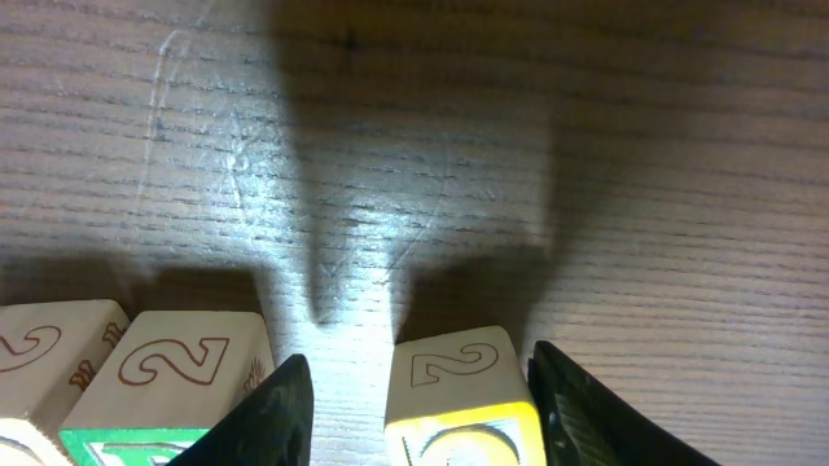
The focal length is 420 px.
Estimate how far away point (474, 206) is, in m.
0.09
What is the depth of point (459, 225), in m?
0.09
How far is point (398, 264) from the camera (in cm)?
9.5
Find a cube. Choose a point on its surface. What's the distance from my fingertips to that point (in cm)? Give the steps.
Where the fingertips would meet: at (409, 385), depth ≈ 9.5 cm
Cube: at (461, 413), depth ≈ 8.8 cm
Forward = object depth − fingertip depth = 8.8 − 9.5 = -0.7 cm
Right of the fingertips ≈ 1.1 cm
Down from the fingertips ≈ 0.3 cm
Straight-line distance = √(forward² + right² + down²) = √((-0.7)² + 1.1² + 0.3²) = 1.3 cm
